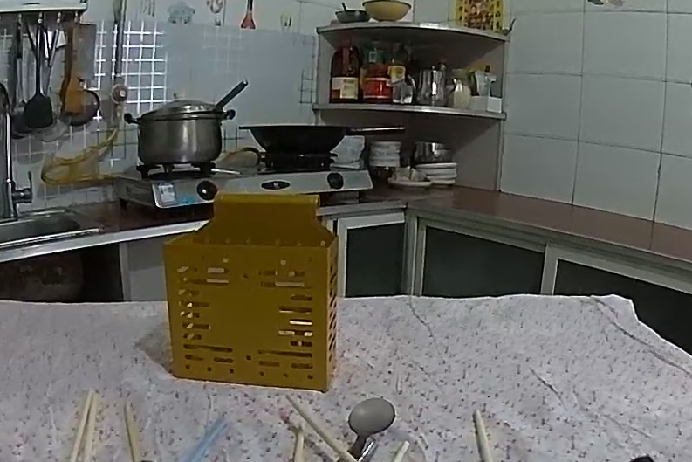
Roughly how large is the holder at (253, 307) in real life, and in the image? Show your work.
Physical span: about 18.3 cm
Edges: (248, 384), (251, 195)
Span in pixels = sqrt((251 - 248)^2 + (384 - 195)^2) = 189 px
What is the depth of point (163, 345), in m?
0.54
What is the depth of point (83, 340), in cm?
53.4
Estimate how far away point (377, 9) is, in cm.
180.5
